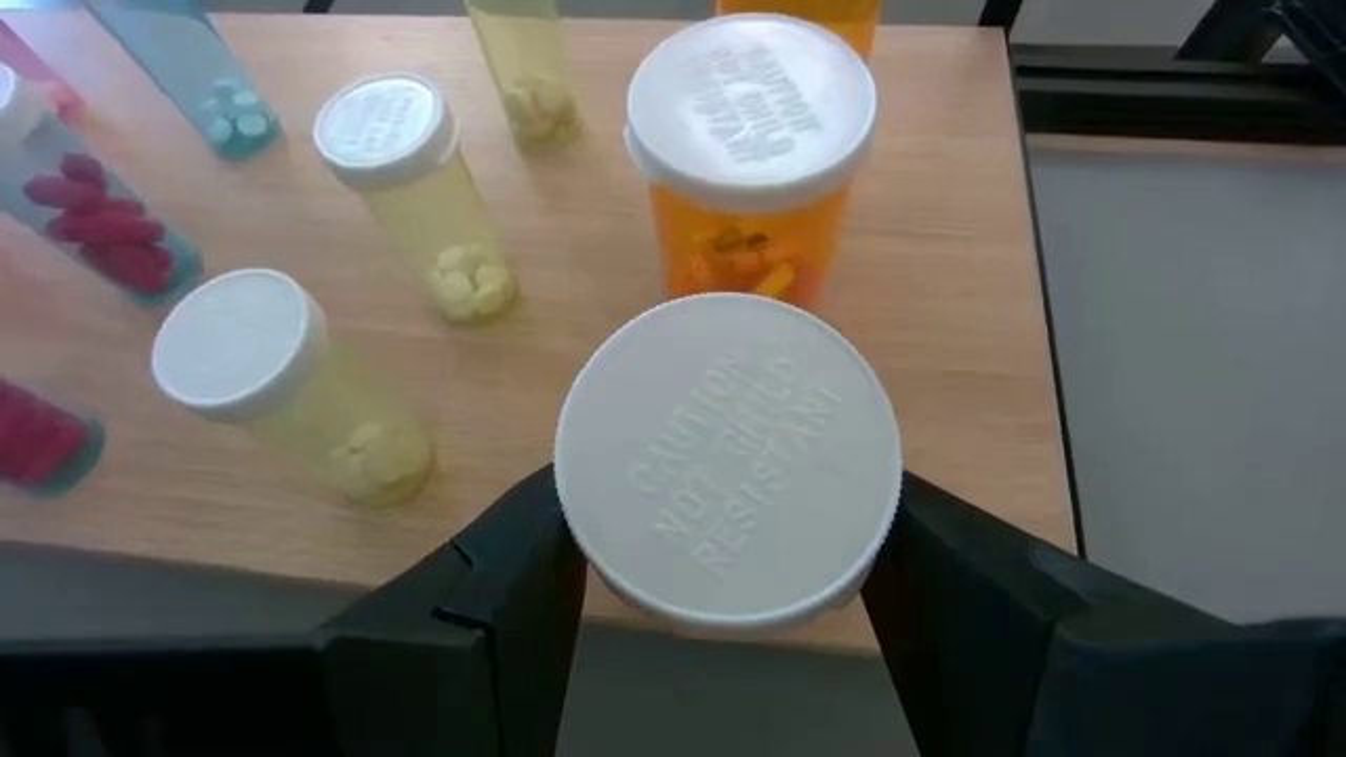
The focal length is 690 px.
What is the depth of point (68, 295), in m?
0.204
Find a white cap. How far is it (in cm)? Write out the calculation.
Position in the image: (730, 448)
Opposite edges: (556, 461), (901, 461)
Size in the image = 901 − 556 = 345 px
Real size ≈ 4.4 cm
Distance from the camera = focal length × real size ÷ size in the image = 690 × 4.4 ÷ 345 = 8.8 cm
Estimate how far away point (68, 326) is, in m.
0.199
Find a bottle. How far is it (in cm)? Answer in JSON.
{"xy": [249, 364], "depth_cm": 10.6}
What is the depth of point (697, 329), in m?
0.094
